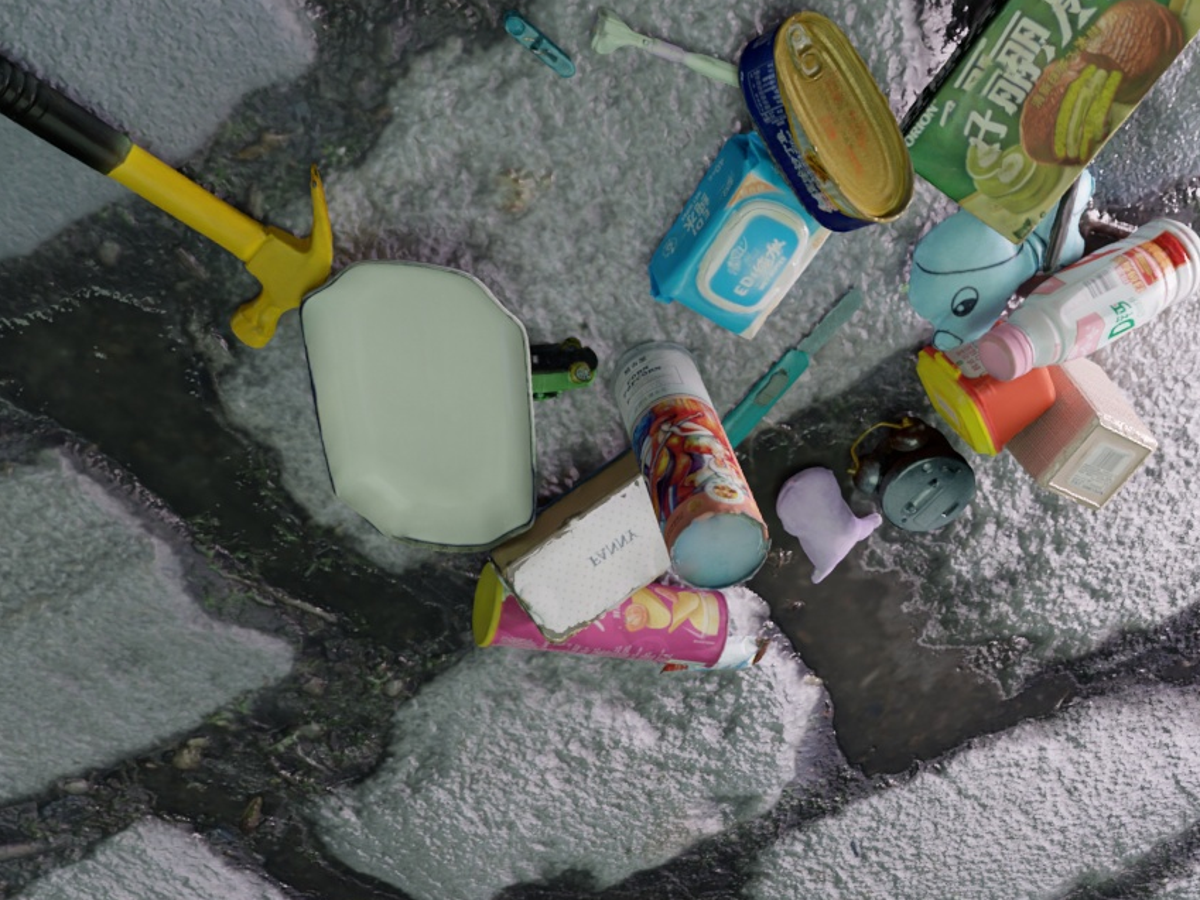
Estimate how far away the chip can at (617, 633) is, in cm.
110.6
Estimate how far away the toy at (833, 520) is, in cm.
111.8
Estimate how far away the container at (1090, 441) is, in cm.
107.1
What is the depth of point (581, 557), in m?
0.992
